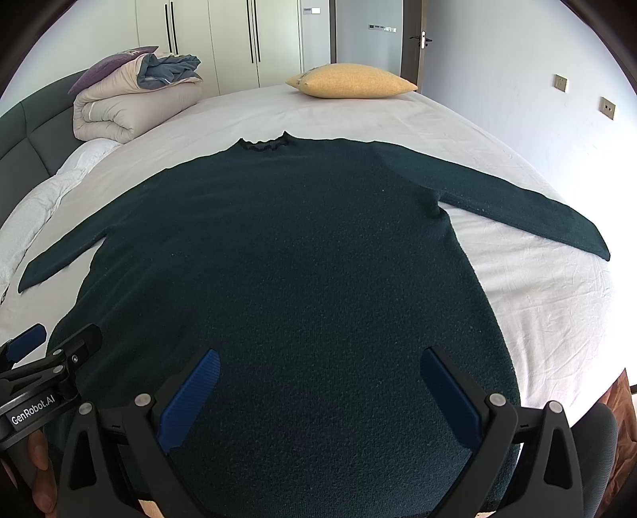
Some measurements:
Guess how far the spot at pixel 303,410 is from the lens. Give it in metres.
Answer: 0.126
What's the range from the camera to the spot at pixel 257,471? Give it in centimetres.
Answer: 10.2
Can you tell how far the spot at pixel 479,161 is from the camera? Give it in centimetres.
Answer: 35.1
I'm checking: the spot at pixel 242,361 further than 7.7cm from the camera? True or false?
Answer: true
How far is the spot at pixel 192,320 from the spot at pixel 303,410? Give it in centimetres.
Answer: 10.4
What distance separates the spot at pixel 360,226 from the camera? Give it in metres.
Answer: 0.224
